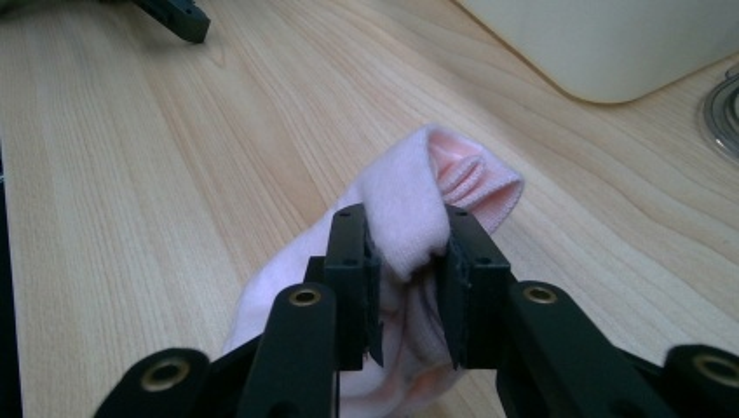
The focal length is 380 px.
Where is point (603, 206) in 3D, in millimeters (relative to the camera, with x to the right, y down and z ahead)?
(93, -1, 149)

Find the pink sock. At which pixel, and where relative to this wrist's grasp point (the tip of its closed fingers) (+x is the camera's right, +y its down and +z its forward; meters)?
[410,216], offset (0.001, -0.005, -0.023)

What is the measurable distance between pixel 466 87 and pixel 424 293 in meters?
0.134

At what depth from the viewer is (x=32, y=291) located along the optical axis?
156 millimetres

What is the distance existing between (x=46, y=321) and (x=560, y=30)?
244 mm

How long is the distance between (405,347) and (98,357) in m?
0.118

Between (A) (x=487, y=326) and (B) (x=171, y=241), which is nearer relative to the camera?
(A) (x=487, y=326)

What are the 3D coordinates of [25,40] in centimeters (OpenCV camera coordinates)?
(-24.3, -11.9, 26.7)

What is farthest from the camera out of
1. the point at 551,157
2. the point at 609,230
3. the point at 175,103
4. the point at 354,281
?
the point at 175,103

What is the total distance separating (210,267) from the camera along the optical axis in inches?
6.03

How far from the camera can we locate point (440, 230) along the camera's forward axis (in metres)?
0.085

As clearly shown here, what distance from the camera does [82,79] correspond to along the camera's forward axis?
234 mm

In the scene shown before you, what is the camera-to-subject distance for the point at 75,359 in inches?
5.47

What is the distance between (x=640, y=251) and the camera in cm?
13.8

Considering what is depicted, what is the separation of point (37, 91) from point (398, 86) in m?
0.223

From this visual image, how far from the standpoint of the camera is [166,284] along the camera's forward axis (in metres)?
0.151

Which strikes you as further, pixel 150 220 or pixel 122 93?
pixel 122 93

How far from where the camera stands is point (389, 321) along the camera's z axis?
0.310 feet
